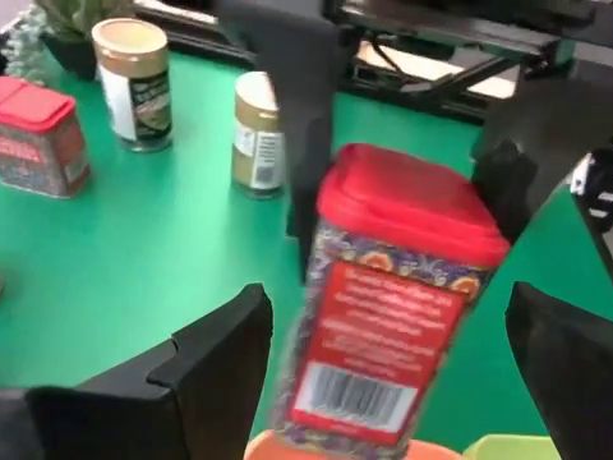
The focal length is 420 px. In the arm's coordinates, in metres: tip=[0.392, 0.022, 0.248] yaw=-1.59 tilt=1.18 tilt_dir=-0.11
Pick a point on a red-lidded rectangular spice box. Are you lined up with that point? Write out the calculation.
Red-lidded rectangular spice box: at (387, 300)
Spot straight below the gripper: (388, 305)
Error right in the picture: about -0.002 m
Error up in the picture: about -0.005 m
Picture right, in the arm's axes = (cos(yaw), sin(yaw)) = (cos(-1.59), sin(-1.59)) = (-0.019, -1.000)
Picture up, in the arm's axes = (-sin(yaw), cos(yaw)) = (1.000, -0.019)
Move = error right * picture right + error up * picture up = -0.002 * (-0.019, -1.000) + (-0.005) * (1.000, -0.019) = (-0.005, 0.002) m
New position = tip + move = (0.392, 0.022) + (-0.005, 0.002) = (0.387, 0.024) m
Distance to move = sqrt((-0.005)^2 + 0.002^2) = 0.005 m
Lined up (within 0.02 m)? 0.005 < 0.02, so yes
